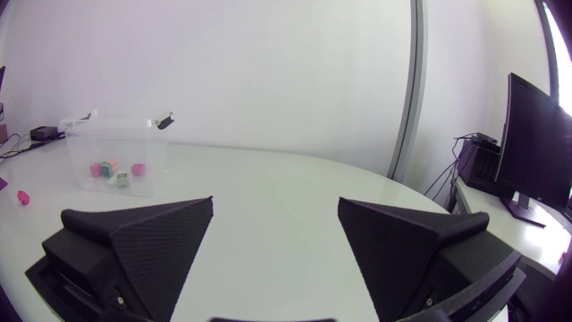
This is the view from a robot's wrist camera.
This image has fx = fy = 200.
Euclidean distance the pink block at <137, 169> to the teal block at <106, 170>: 9 centimeters
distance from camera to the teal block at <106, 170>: 33 centimeters
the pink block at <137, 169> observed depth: 35 centimeters
